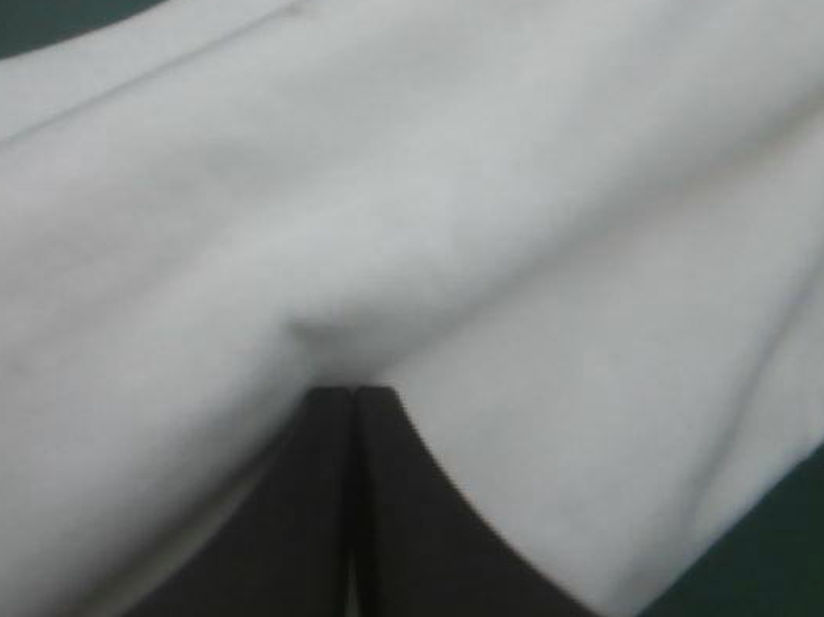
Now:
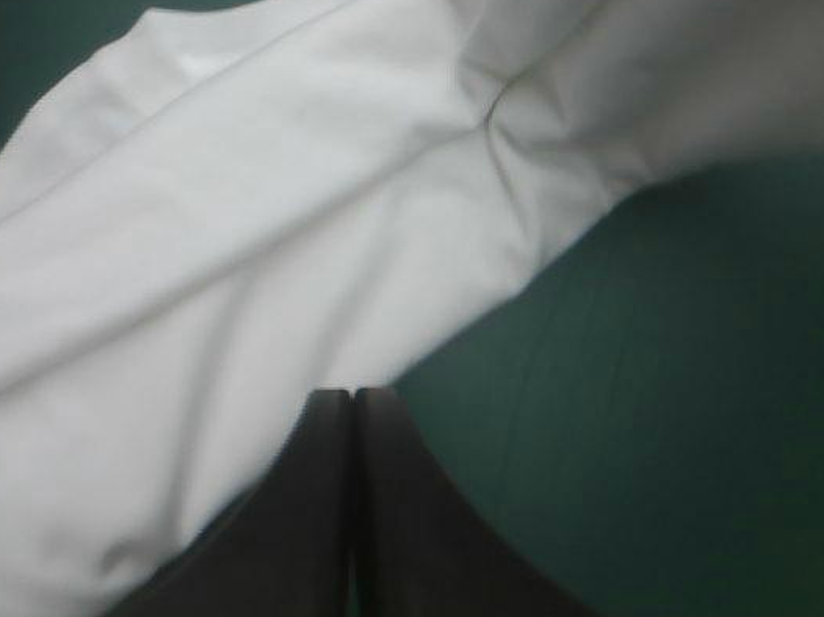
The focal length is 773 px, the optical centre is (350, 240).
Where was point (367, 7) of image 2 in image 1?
[209, 125]
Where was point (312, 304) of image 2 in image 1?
out of view
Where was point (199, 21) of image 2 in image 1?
out of view
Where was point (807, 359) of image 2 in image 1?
out of view
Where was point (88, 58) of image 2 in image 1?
out of view
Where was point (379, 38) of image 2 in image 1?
[232, 198]
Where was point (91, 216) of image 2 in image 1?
out of view
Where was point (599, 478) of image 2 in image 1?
out of view
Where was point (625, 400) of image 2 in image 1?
out of view
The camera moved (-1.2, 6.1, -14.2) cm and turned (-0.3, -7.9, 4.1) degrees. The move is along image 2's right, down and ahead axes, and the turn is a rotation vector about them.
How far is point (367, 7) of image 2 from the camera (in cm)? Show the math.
In image 1: (209, 125)
Lens distortion: small
Without the rotation = (209, 125) rotated by (0.3, 7.9, -4.1) degrees = (309, 129)
Shift in y = 129 - 7 = 122 px
Pixels from centre = 129 - 240 = -111 px
Depth = (focal length · move down - pixels from centre · move ahead) / shift = (773 · 6.1 - (-111) · (-14.2)) / 122 = (4715.3 - 1576.2) / 122 = 3139.1 / 122 = 25.7 cm
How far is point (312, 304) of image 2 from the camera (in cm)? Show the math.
In image 1: out of view, so can't triangulate
Estimated depth ≈ 25.6 cm
